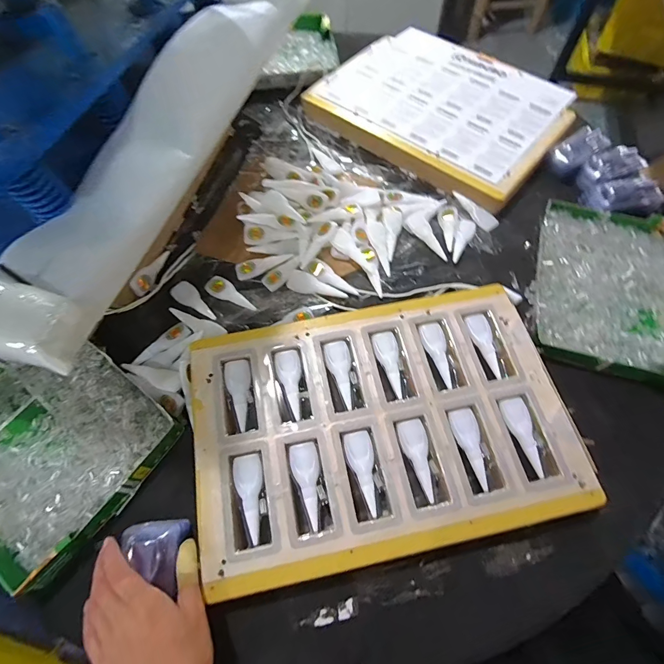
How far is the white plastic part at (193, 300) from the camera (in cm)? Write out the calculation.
Opposite edges: (170, 289), (216, 318)
Actual size ≈ 7.7 cm
Apparent size = √((216 - 170)² + (318 - 289)²) = 54 px
Focal length ≈ 370 px
Distance from the camera = focal length · actual size / apparent size = 370 · 7.7 / 54 = 52.8 cm
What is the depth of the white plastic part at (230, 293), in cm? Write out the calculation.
Opposite edges: (206, 284), (257, 310)
Actual size ≈ 8.2 cm
Apparent size = √((257 - 206)² + (310 - 284)²) = 57 px
Distance from the camera = focal length · actual size / apparent size = 370 · 8.2 / 57 = 53.2 cm
